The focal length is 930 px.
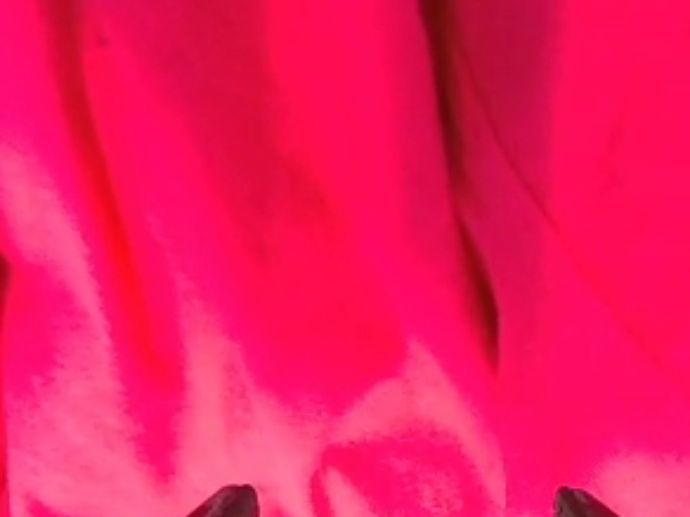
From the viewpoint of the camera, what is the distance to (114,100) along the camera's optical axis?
152 mm

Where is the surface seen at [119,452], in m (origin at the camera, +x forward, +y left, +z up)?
(0.195, 0.048, -0.041)

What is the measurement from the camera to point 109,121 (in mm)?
156

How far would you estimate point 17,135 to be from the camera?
160 mm

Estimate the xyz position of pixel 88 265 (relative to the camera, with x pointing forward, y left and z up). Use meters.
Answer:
(0.171, 0.046, -0.002)

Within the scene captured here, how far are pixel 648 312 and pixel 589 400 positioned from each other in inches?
0.68

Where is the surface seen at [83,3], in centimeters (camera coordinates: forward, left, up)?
(14.6, 3.8, 3.7)

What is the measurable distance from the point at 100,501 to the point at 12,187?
0.075 metres

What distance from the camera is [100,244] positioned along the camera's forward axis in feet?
0.555

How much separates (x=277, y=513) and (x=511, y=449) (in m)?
0.071

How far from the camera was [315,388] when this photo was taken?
0.170 metres

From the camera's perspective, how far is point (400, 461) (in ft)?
0.592

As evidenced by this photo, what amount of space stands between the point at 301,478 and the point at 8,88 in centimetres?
9.0

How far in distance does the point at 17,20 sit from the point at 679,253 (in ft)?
0.350

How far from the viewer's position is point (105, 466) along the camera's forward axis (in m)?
0.197

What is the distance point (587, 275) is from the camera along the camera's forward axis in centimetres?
14.0

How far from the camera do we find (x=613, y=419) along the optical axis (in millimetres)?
148
